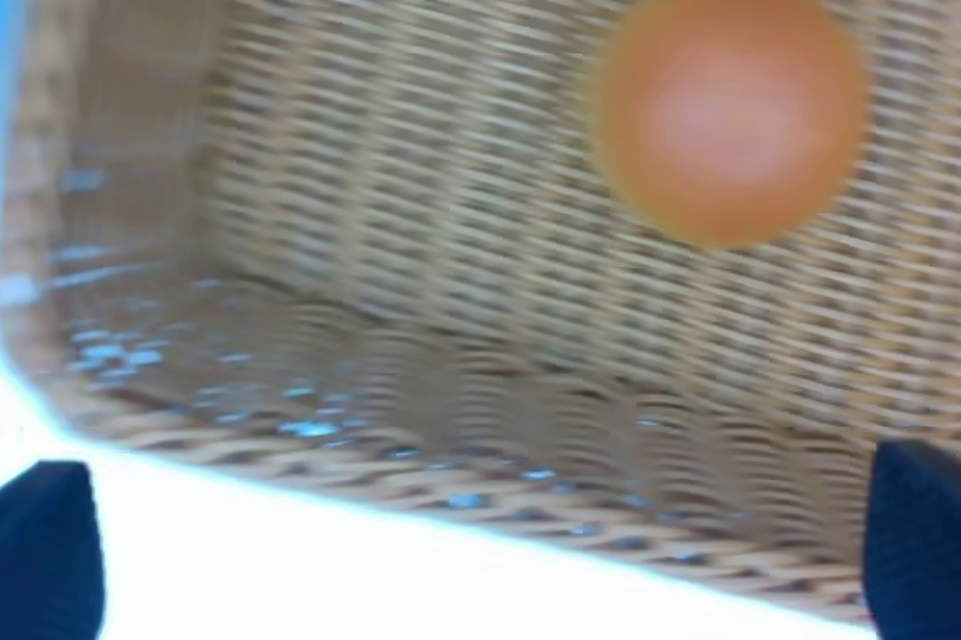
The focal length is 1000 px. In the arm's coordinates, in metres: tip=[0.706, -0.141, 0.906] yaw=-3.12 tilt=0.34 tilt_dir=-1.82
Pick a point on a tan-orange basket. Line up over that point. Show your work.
Tan-orange basket: pixel (350, 224)
Where the gripper would land: (410, 323)
Offset right in the image ≈ -0.016 m
Offset up in the image ≈ 0.026 m
Image right, in the arm's axes = (cos(yaw), sin(yaw)) = (cos(-3.12), sin(-3.12)) = (-1.000, -0.022)
Image up, in the arm's axes = (-sin(yaw), cos(yaw)) = (0.022, -1.000)
Move = offset right × image right + offset up × image up = -0.016 × (-1.000, -0.022) + 0.026 × (0.022, -1.000) = (0.017, -0.026) m
New position = tip + move = (0.706, -0.141) + (0.017, -0.026) = (0.723, -0.167) m
Distance to move = √(0.017² + (-0.026)²) = 0.031 m
Already lined up (within 0.02 m)? 0.031 ≥ 0.02, so no
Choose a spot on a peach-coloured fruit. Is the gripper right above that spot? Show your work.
Peach-coloured fruit: pixel (728, 107)
Where the gripper would land: (410, 323)
Offset right in the image ≈ 0.071 m
Offset up in the image ≈ 0.054 m
Image right, in the arm's axes = (cos(yaw), sin(yaw)) = (cos(-3.12), sin(-3.12)) = (-1.000, -0.022)
Image up, in the arm's axes = (-sin(yaw), cos(yaw)) = (0.022, -1.000)
Move = offset right × image right + offset up × image up = 0.071 × (-1.000, -0.022) + 0.054 × (0.022, -1.000) = (-0.070, -0.056) m
New position = tip + move = (0.706, -0.141) + (-0.070, -0.056) = (0.636, -0.197) m
Distance to move = √((-0.070)² + (-0.056)²) = 0.090 m
Lined up (within 0.02 m)? 0.090 ≥ 0.02, so no
